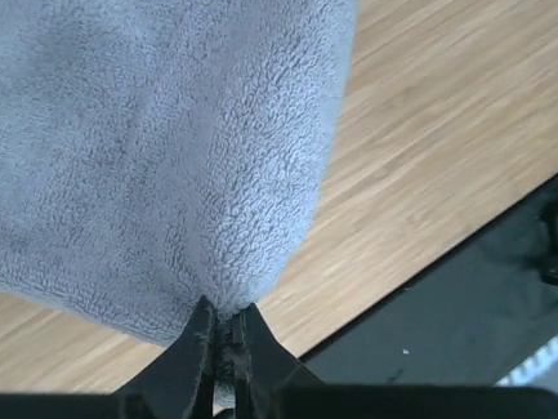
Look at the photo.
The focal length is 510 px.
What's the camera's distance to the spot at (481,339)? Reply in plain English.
I'd estimate 30.9 cm.

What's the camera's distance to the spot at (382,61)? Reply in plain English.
I'd estimate 23.5 cm.

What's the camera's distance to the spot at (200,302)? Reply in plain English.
I'd estimate 13.2 cm.

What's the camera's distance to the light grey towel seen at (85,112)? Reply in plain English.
I'd estimate 17.2 cm.

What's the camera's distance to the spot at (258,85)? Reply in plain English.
I'd estimate 13.1 cm.

